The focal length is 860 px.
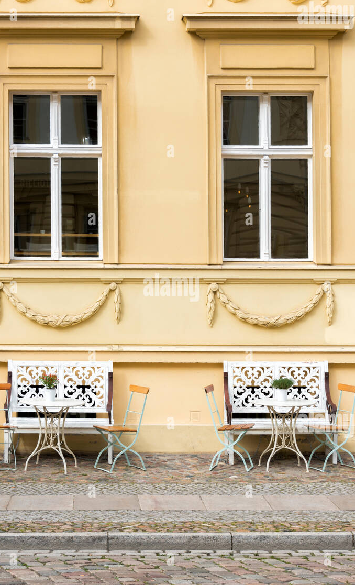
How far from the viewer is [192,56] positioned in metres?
11.5

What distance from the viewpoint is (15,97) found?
11.6 m

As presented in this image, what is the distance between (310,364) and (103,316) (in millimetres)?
2791

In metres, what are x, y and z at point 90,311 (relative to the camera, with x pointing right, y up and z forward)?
(-1.14, -0.25, 11.26)

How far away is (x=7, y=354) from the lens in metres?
11.2

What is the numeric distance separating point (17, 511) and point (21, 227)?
4779 millimetres

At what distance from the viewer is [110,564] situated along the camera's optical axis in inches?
258

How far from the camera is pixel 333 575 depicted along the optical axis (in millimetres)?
6279

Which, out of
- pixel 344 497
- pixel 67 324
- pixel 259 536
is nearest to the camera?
pixel 259 536

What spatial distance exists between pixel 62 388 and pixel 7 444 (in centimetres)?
105

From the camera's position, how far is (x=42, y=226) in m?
11.7

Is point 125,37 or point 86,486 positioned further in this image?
point 125,37

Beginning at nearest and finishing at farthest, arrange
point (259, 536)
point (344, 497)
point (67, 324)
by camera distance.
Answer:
point (259, 536)
point (344, 497)
point (67, 324)

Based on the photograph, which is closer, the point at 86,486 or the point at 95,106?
the point at 86,486

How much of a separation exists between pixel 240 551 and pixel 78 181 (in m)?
6.20

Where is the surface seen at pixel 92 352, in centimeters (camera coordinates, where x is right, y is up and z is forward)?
(-113, -79, 1132)

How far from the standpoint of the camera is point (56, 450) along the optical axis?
10.2 meters

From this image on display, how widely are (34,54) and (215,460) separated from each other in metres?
5.82

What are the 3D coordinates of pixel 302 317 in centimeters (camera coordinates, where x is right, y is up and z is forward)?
(166, -33, 1144)

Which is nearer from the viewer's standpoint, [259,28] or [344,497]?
[344,497]

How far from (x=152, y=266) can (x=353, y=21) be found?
4.25m

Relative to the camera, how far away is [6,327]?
1130 cm

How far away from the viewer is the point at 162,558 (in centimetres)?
678
